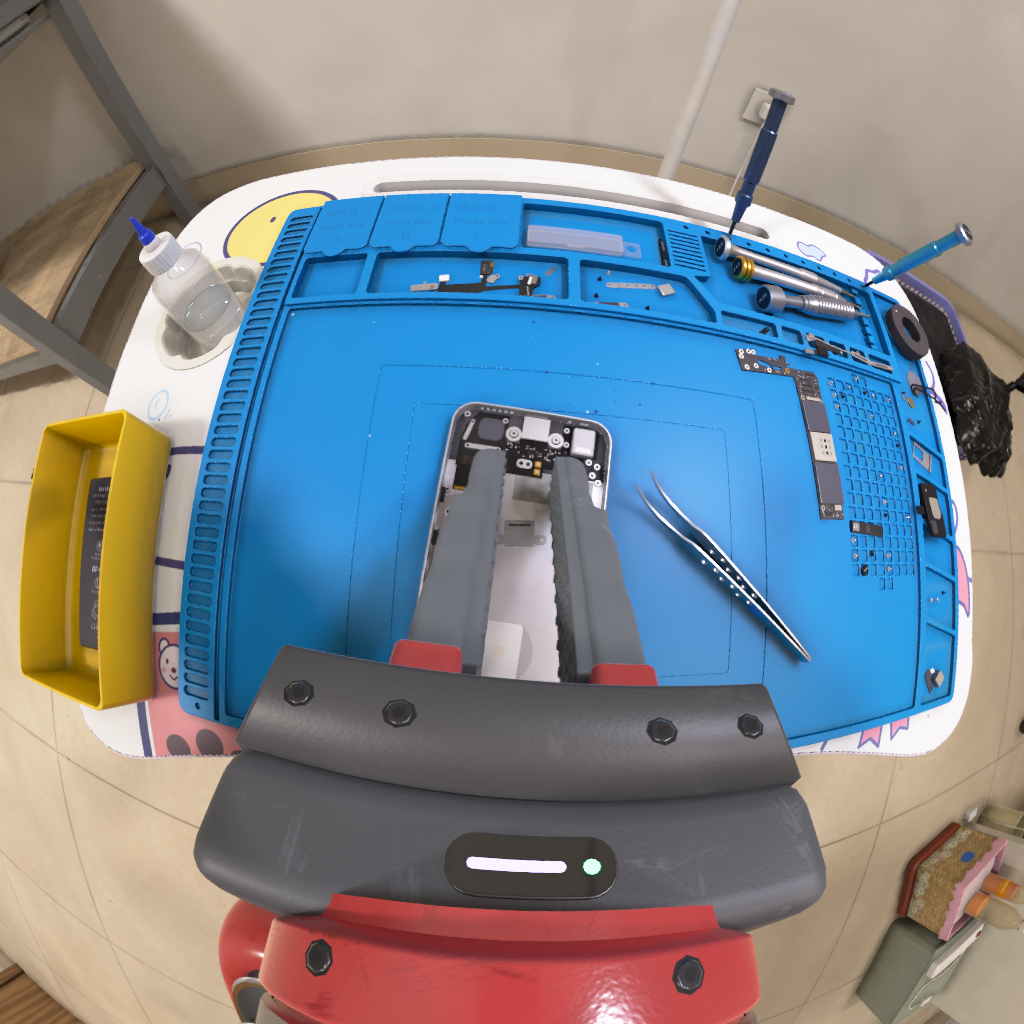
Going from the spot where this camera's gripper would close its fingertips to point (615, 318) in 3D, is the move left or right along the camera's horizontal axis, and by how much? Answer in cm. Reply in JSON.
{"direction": "right", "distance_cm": 4.6}

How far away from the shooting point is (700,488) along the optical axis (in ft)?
0.616

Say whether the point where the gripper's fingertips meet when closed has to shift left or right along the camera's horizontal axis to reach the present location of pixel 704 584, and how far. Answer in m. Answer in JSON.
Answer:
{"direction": "right", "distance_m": 0.078}

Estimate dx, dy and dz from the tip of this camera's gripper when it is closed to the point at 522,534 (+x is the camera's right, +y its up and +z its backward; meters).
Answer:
(-0.002, -0.024, -0.011)

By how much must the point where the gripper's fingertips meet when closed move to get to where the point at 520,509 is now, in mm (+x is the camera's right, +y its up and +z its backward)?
(-3, -14, -14)

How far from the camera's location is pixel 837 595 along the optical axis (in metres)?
0.179

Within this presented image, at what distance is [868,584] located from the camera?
0.181 m

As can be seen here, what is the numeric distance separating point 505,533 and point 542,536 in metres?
0.015

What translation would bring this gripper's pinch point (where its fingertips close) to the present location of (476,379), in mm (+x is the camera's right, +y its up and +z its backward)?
(-22, 45, -26)

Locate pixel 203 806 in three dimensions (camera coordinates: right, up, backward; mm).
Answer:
(-539, -514, -515)

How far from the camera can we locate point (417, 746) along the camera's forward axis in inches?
1.99

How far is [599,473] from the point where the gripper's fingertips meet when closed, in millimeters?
36

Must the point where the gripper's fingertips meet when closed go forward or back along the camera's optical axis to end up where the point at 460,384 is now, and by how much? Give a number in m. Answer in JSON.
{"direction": "forward", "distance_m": 0.025}

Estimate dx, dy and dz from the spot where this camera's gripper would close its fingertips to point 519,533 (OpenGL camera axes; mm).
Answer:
(-3, -24, -11)

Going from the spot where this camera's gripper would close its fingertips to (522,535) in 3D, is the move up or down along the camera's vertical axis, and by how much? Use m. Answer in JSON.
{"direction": "down", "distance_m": 0.024}

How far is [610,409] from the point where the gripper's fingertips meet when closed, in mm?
56

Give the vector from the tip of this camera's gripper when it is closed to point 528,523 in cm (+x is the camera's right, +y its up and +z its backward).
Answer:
(0.1, -2.0, -1.2)

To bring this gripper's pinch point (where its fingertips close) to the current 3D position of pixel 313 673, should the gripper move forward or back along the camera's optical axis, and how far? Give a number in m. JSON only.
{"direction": "back", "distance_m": 0.110}
